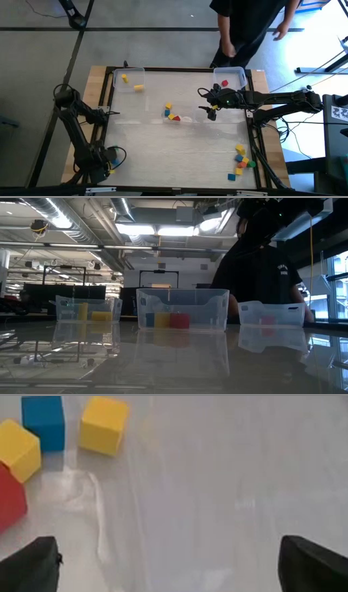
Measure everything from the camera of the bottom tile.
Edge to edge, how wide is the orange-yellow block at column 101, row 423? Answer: I'd estimate 3.1 centimeters.
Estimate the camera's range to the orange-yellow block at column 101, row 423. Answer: That's 31.7 centimeters.
